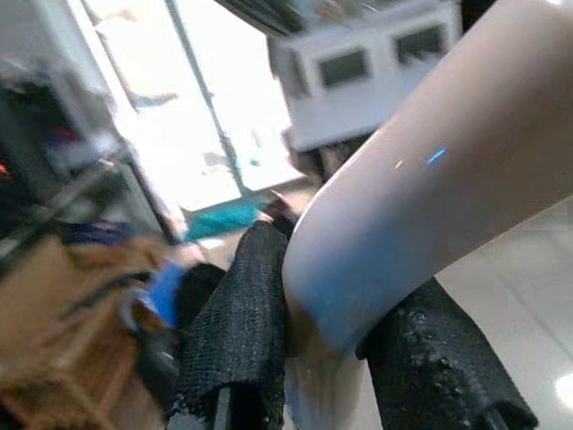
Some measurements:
Please report the distance between the lens and the point at <533, 135>. Round it.
about 0.06 m
Please report the distance between the lens and the point at <304, 136>. Round it.
about 1.08 m
Please report the distance between the lens and the point at <60, 416>. Round it.
about 1.02 m
